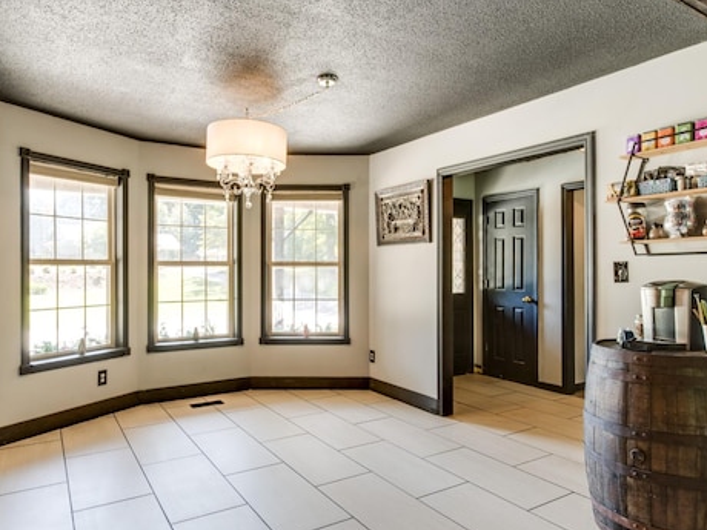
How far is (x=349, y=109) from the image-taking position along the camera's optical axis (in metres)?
3.68

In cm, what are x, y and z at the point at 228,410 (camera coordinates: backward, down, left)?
(-424, 130, 112)

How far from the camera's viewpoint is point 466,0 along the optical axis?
7.31ft

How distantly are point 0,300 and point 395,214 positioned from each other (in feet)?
10.9

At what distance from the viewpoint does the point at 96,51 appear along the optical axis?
266cm

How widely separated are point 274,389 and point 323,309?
3.21ft

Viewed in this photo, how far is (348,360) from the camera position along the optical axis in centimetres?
507

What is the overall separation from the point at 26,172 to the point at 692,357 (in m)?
4.29

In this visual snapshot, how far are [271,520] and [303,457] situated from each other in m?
0.83

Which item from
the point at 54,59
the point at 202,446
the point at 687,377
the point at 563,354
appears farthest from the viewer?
the point at 563,354

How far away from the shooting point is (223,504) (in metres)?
2.54

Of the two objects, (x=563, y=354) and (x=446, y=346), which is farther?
(x=563, y=354)

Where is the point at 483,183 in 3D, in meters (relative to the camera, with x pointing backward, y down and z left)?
(-6.03, -1.00, -1.58)

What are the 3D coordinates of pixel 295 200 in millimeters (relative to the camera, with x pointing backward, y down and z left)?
(-5106, -680, 616)

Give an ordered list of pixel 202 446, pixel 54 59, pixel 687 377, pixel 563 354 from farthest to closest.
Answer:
pixel 563 354
pixel 202 446
pixel 54 59
pixel 687 377

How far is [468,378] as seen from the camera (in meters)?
5.79

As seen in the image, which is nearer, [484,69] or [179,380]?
[484,69]

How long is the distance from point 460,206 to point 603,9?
3.71 m

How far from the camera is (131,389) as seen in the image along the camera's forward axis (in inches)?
171

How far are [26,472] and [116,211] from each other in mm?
2243

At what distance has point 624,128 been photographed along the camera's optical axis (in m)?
2.99

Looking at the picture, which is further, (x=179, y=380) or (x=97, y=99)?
(x=179, y=380)

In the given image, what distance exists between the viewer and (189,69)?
291 cm
